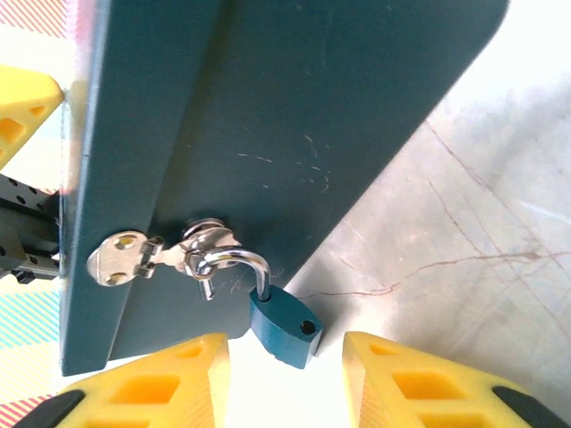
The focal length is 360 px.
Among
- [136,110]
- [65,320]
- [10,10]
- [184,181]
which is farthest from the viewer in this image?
[10,10]

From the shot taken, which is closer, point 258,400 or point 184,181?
point 184,181

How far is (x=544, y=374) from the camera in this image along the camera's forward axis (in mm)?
68

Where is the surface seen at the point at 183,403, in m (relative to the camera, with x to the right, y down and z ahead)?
(-0.017, 0.032, 0.060)

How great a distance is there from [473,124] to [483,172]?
1.1 centimetres

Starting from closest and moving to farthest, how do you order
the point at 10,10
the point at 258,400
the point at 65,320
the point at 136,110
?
the point at 136,110
the point at 65,320
the point at 258,400
the point at 10,10

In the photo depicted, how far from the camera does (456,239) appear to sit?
84mm

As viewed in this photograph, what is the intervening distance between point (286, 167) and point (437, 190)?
3.7cm

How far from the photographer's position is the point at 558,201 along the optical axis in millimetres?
67

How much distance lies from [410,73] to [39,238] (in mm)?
236

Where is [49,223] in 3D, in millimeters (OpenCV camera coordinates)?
(-162, 6, 242)

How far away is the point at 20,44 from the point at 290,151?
724 millimetres

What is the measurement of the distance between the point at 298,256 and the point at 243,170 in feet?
0.161

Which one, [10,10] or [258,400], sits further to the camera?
[10,10]

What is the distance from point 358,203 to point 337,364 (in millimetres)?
52

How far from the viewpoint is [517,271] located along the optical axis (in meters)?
0.073

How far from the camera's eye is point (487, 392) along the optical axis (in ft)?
0.204

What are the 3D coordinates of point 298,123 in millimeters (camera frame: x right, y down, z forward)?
(3, -20, 79)

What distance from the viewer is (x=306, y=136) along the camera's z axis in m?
0.083

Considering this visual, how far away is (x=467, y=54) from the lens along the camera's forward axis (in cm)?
8.0

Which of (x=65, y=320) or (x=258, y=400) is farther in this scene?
(x=258, y=400)

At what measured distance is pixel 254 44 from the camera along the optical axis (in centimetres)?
6.2

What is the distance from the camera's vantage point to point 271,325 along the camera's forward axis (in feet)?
0.366
